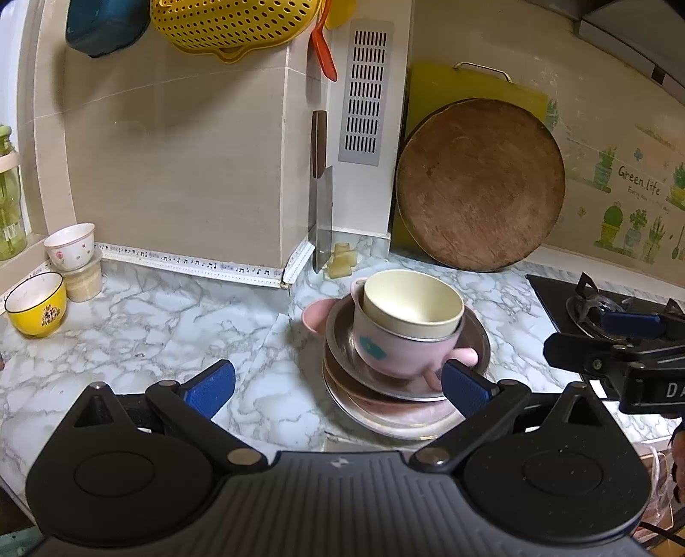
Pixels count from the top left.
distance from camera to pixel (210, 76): 33.4 cm
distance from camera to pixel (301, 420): 32.9 cm
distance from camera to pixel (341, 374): 33.2 cm
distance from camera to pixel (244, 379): 37.2 cm
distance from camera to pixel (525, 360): 43.2 cm
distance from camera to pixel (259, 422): 32.0 cm
